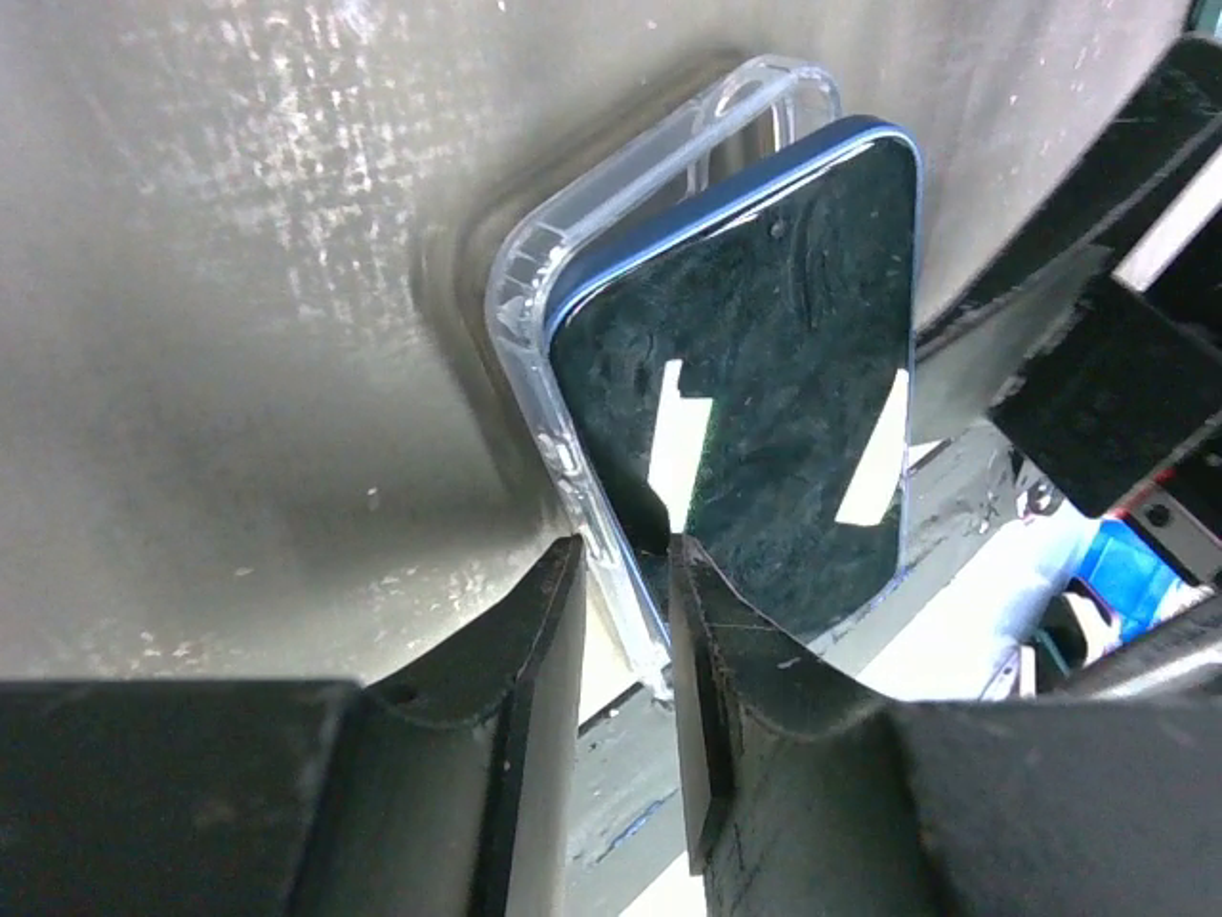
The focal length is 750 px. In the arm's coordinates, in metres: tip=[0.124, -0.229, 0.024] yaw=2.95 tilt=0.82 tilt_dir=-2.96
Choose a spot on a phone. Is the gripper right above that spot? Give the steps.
Phone: pixel (732, 342)
Where the gripper would land: (625, 555)
Error right in the image ≈ 0.013 m
Error up in the image ≈ 0.046 m
Image right, in the arm's axes = (cos(yaw), sin(yaw)) = (cos(2.95), sin(2.95)) = (-0.982, 0.190)
Image up, in the arm's axes = (-sin(yaw), cos(yaw)) = (-0.190, -0.982)
Move = error right × image right + error up × image up = 0.013 × (-0.982, 0.190) + 0.046 × (-0.190, -0.982) = (-0.022, -0.043) m
New position = tip + move = (0.124, -0.229) + (-0.022, -0.043) = (0.102, -0.272) m
Distance to move = √((-0.022)² + (-0.043)²) = 0.048 m
Lined up (within 0.02 m)? 0.048 ≥ 0.02, so no
